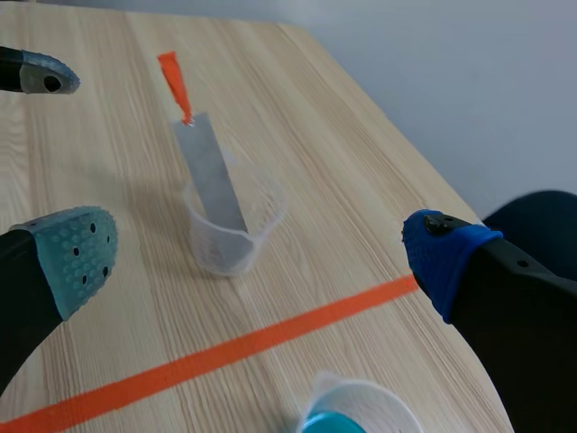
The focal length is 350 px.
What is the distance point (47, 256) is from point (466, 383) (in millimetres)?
401

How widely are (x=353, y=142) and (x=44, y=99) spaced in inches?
17.42

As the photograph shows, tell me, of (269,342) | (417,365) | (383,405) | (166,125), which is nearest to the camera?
(383,405)

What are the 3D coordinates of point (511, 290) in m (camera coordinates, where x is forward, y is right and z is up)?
(0.073, 0.046, -0.016)

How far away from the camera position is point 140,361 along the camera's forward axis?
11.45 inches

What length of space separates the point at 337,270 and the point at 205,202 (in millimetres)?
171

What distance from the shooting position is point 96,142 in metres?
0.430

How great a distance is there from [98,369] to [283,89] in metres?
0.509

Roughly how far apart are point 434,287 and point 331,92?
2.031ft

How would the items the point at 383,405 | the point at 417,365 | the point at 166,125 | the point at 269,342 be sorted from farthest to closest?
1. the point at 166,125
2. the point at 417,365
3. the point at 269,342
4. the point at 383,405

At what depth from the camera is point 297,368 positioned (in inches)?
12.71

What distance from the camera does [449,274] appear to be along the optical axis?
9.2 centimetres

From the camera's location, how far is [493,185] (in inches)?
41.61

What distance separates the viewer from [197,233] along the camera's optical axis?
31.2 cm

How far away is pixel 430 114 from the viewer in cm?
92.8

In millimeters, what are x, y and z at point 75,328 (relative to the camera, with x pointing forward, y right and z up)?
(293, -184, -96)

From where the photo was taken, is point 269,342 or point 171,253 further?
point 171,253

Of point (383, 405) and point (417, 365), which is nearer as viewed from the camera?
point (383, 405)

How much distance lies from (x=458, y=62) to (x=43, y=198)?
2.837 ft

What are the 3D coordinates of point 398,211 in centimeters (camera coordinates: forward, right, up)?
(50.2, 14.9, 0.4)

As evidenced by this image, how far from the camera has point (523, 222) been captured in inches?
21.80

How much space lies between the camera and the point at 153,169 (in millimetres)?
429
